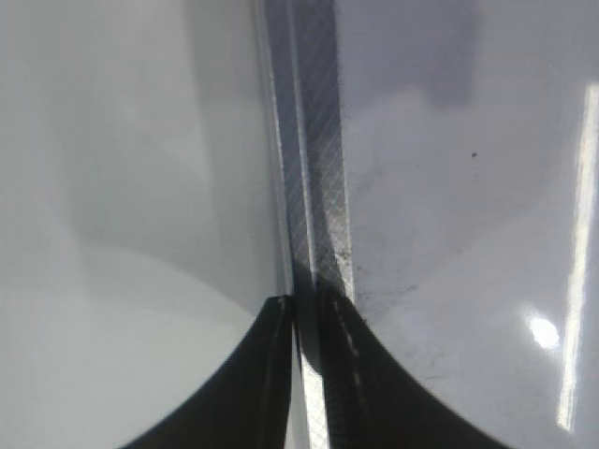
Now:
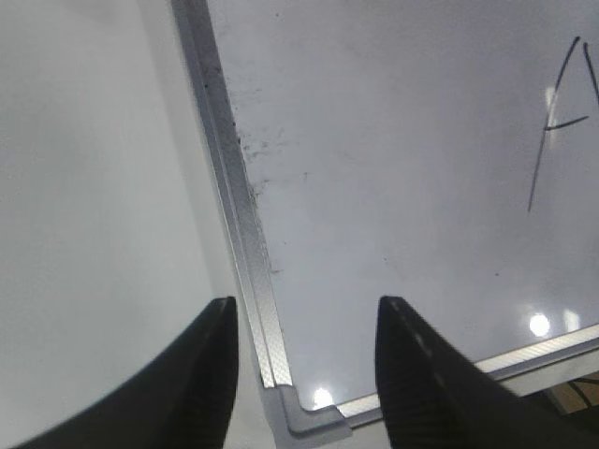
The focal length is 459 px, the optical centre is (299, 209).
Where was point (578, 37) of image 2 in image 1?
out of view
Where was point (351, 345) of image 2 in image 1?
out of view
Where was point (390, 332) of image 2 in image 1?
on the gripper
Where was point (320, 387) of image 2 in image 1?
out of view
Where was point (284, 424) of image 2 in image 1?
out of view
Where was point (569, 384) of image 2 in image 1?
out of view
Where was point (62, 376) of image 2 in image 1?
out of view
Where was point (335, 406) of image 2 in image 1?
out of view
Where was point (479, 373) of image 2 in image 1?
on the gripper
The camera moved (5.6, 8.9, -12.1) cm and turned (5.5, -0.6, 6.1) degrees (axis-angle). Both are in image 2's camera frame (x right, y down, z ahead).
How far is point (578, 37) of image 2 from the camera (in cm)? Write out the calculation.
Same point in image 1: out of view, so can't triangulate
Depth by eye ≈ 27.9 cm
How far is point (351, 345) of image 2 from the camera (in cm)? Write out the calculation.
Same point in image 1: out of view, so can't triangulate
Depth by eye ≈ 28.5 cm
